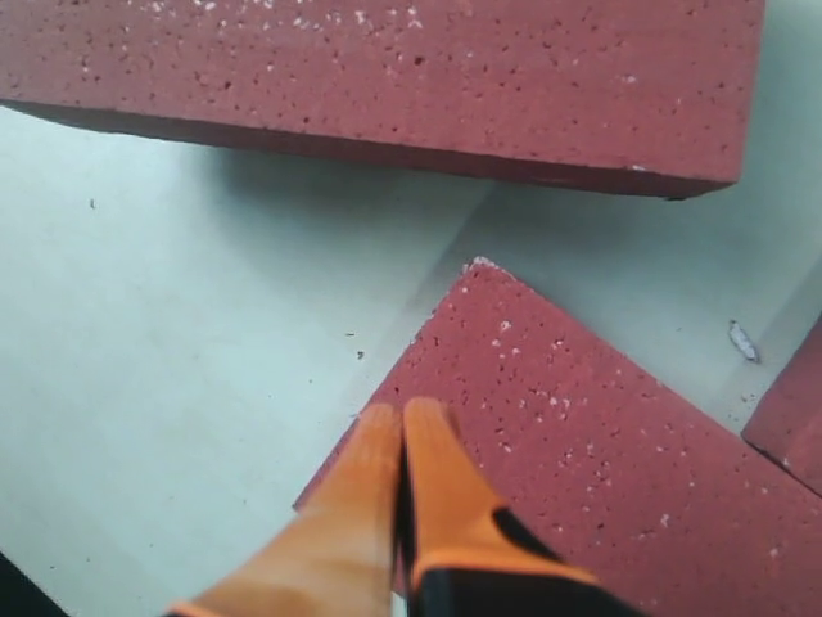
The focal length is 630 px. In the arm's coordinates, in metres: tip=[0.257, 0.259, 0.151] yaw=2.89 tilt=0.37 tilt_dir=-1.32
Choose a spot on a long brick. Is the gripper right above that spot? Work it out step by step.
Long brick: at (387, 77)
Going straight down, the gripper lands at: (457, 358)
Error right in the image ≈ -0.019 m
Error up in the image ≈ 0.089 m
Image right, in the arm's axes = (cos(yaw), sin(yaw)) = (cos(2.89), sin(2.89)) = (-0.969, 0.249)
Image up, in the arm's axes = (-sin(yaw), cos(yaw)) = (-0.249, -0.969)
Move = error right × image right + error up × image up = -0.019 × (-0.969, 0.249) + 0.089 × (-0.249, -0.969) = (-0.004, -0.091) m
New position = tip + move = (0.257, 0.259) + (-0.004, -0.091) = (0.253, 0.168) m
Length of the move = √((-0.004)² + (-0.091)²) = 0.091 m
Lined up (within 0.02 m)? 0.091 ≥ 0.02, so no
